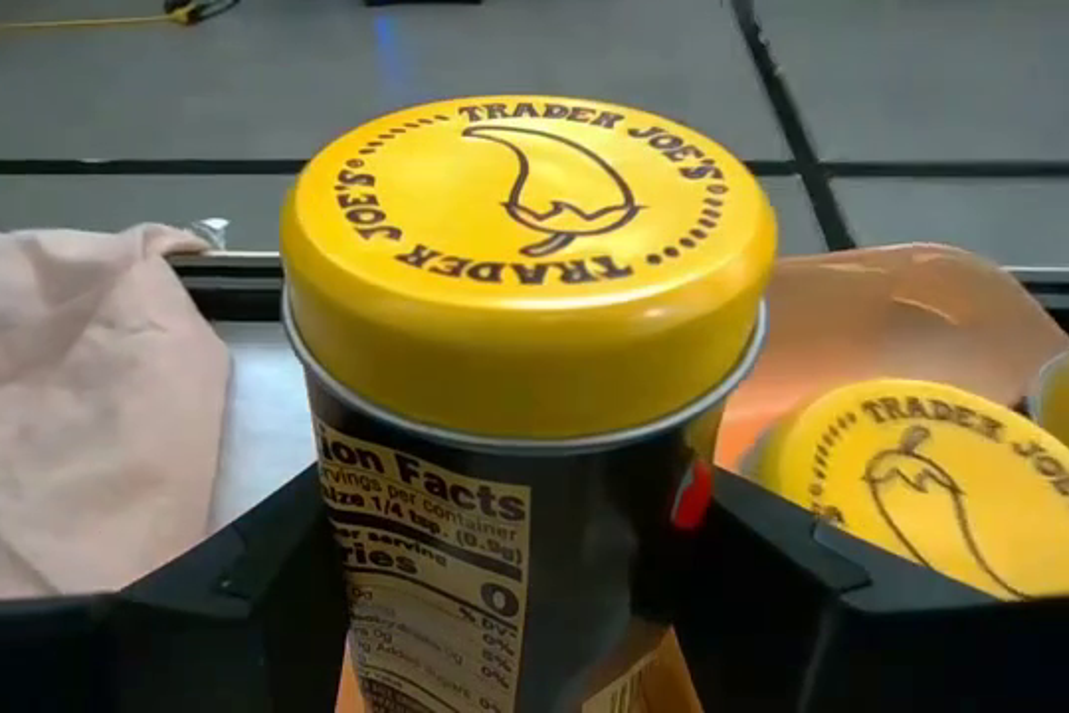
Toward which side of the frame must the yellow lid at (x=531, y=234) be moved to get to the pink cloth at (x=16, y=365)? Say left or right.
Left
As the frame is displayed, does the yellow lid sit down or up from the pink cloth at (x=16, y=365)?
Up
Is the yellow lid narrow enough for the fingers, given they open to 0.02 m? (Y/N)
N
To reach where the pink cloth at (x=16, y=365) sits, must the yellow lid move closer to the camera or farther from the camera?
Farther
